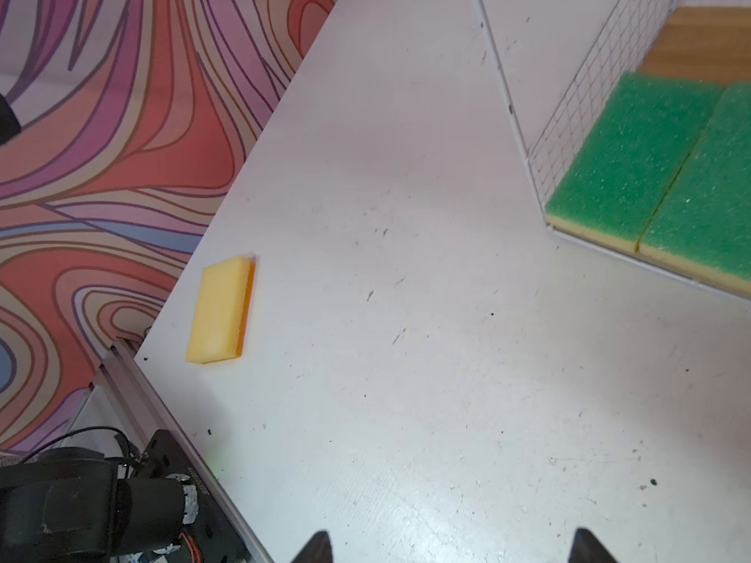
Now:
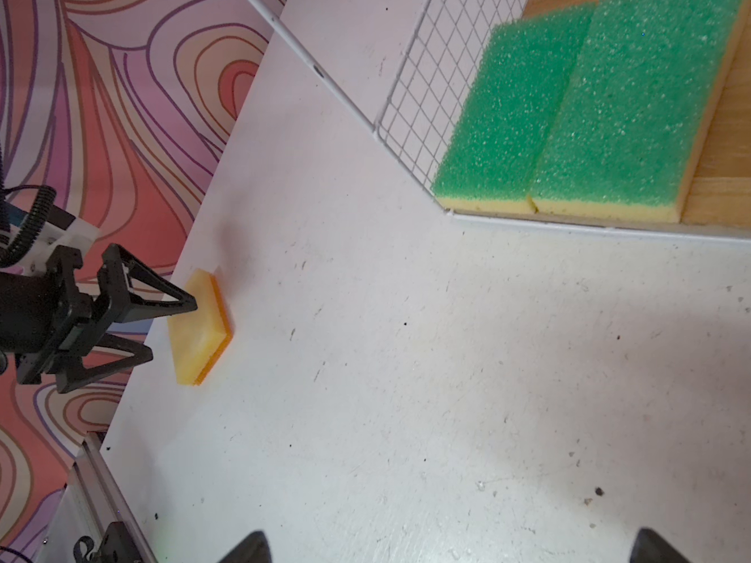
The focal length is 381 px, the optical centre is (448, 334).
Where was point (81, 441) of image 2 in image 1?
[109, 345]
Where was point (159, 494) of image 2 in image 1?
[212, 412]
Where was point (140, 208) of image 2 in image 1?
[196, 125]
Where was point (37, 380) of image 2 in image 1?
moved
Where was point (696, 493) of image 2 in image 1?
[730, 496]
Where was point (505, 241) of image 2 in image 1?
[597, 265]
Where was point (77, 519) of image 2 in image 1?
[112, 418]
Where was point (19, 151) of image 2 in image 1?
[90, 43]
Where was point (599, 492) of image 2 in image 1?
[654, 482]
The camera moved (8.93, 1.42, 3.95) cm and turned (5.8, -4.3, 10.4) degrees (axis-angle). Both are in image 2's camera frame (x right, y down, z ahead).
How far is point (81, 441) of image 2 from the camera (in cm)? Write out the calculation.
In image 1: (109, 345)
Lens distortion: small
Corrected for the turn = (109, 345) rotated by (-5.8, 4.3, -10.4) degrees = (163, 438)
Disparity in x = 163 - 81 = 82 px
Pixels from centre = 163 - 448 = -285 px
Depth = (focal length × move right - pixels from centre × move ahead) / disparity = (381 × 8.93 - (-285) × 3.95) / 82 = (3402.33 - (-1125.75)) / 82 = 4528.08 / 82 = 55.2 cm
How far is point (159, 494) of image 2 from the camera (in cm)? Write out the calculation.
In image 1: (212, 412)
Lens distortion: small, but non-square pixels can throw off triangulation
Estimated depth ≈ 39.3 cm
